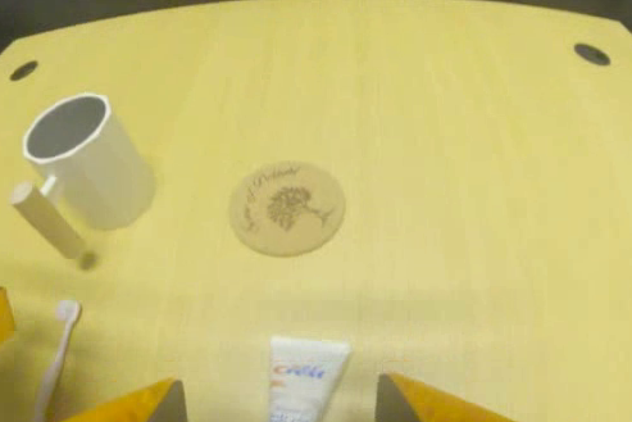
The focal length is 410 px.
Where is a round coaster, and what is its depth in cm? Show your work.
Location: (289, 195)
Edge pixels: (230, 209), (344, 209)
Size in the image = 344 - 230 = 114 px
Physical size ≈ 9.2 cm
Distance = focal length · physical size / size in the image = 410 · 9.2 / 114 = 33.1 cm
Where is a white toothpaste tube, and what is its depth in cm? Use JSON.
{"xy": [307, 362], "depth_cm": 21.8}
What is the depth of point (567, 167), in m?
0.315
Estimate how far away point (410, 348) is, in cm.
24.7
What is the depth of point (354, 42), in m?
0.478
